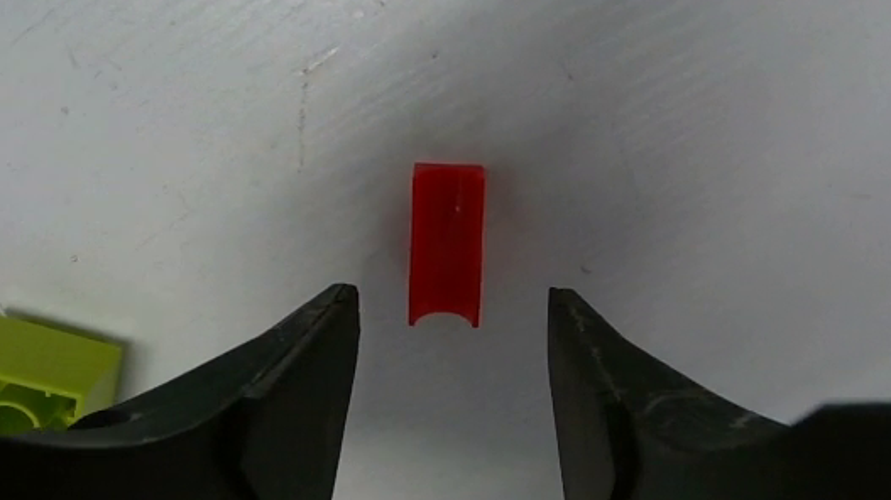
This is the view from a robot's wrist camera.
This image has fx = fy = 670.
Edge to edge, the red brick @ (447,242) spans 1.6 cm.
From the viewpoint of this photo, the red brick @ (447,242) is 14.7 cm away.
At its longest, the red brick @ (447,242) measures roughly 3.3 cm.
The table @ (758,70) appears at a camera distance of 14.5 cm.
